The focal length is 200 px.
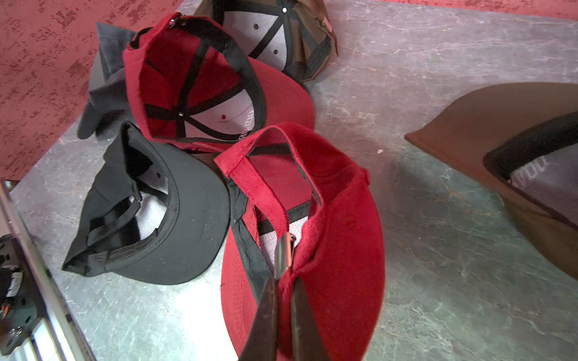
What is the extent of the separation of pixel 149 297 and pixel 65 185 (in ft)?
1.086

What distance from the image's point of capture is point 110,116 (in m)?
0.457

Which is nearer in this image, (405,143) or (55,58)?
(405,143)

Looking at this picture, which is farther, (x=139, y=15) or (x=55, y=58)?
(x=139, y=15)

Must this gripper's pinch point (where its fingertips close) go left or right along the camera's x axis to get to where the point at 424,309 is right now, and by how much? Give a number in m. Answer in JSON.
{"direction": "right", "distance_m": 0.140}

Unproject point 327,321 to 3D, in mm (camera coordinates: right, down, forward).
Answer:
(19, 60, 90)

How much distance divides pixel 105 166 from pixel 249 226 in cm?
28.7

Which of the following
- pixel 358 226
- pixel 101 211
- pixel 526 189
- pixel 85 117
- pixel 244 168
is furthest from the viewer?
pixel 85 117

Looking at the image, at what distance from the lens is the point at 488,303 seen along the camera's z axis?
0.654 ft

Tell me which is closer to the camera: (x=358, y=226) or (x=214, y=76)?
(x=358, y=226)

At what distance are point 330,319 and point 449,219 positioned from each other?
221 millimetres

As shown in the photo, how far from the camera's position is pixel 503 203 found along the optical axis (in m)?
0.226

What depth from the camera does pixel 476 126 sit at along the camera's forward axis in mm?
243

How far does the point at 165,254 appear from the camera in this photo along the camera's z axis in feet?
0.925

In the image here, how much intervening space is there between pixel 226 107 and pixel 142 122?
0.169m

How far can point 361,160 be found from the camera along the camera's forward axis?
283 millimetres

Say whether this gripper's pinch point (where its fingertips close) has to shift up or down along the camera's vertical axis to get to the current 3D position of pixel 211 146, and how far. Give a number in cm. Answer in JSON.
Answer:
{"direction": "up", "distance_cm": 8.4}

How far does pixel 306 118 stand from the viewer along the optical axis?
316 millimetres

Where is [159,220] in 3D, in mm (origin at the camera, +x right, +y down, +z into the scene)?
(-202, 65, 325)

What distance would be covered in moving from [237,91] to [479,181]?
0.341m

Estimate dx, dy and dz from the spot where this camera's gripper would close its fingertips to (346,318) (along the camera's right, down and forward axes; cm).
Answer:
(2.4, 1.1, 0.0)

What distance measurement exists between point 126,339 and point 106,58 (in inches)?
19.11

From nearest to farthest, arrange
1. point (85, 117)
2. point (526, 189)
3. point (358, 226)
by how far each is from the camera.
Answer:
1. point (358, 226)
2. point (526, 189)
3. point (85, 117)

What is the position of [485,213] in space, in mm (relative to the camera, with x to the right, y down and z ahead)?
(224, 38, 226)

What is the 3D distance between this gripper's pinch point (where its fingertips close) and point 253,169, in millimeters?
79

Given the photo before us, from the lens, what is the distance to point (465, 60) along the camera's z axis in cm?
29.8

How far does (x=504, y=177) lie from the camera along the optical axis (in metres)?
0.222
